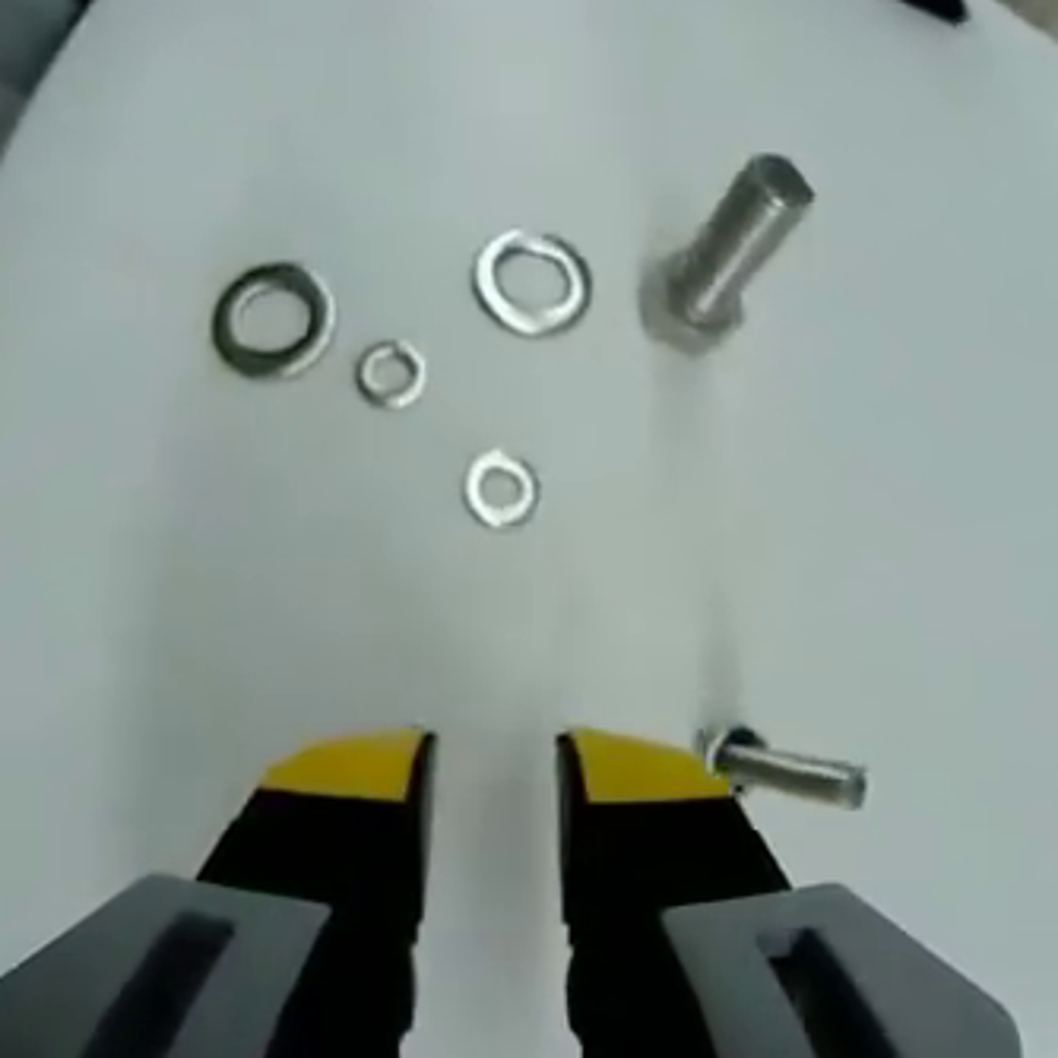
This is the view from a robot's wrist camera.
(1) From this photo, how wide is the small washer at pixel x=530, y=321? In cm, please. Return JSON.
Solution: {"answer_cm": 3}
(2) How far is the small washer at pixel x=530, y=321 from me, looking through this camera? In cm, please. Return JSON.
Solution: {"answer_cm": 19}
